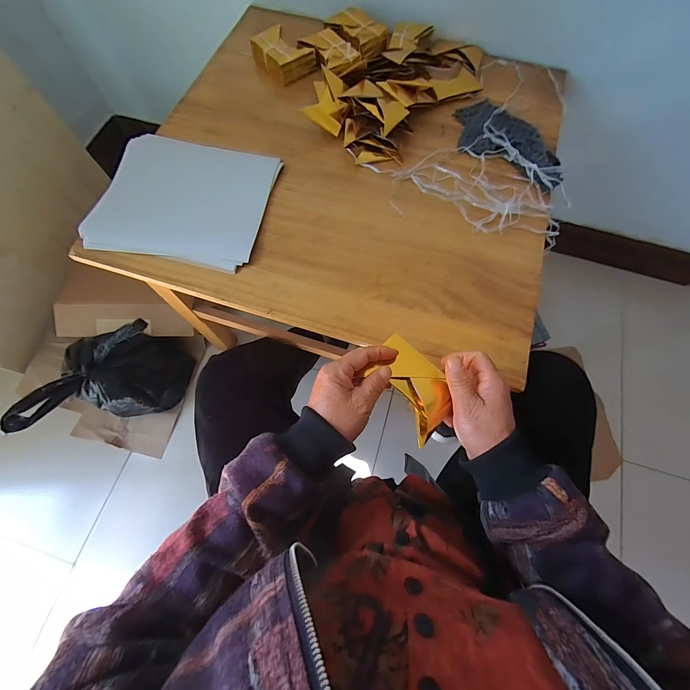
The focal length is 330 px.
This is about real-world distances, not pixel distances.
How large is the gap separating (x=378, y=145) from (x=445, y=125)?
0.453ft

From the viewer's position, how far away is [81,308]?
2.651 feet

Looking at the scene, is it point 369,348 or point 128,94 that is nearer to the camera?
point 369,348

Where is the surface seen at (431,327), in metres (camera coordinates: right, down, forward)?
(0.117, -0.024, 0.447)

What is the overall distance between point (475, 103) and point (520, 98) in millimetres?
97

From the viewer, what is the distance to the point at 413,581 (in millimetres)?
238

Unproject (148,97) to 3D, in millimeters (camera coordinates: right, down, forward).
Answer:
(-577, -725, 964)

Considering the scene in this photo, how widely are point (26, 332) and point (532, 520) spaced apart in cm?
115.5

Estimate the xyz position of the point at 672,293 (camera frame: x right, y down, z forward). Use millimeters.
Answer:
(996, -156, 1000)

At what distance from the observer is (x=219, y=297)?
46.3 centimetres

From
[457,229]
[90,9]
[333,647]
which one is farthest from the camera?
[90,9]

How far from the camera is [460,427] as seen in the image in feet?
1.034

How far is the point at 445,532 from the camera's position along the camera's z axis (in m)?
0.326

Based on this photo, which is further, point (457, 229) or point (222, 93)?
point (222, 93)

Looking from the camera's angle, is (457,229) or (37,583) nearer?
(457,229)

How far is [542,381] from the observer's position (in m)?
0.506

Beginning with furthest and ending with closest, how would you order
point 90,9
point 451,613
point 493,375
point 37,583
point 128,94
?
point 37,583 > point 128,94 > point 90,9 > point 493,375 > point 451,613

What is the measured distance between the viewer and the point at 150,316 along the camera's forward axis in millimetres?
873

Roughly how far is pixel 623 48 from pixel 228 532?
136.1 cm

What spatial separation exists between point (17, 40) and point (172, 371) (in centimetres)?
85.0

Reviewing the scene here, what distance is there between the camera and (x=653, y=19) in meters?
0.800

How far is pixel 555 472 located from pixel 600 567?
0.233ft

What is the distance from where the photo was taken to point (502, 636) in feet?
0.641
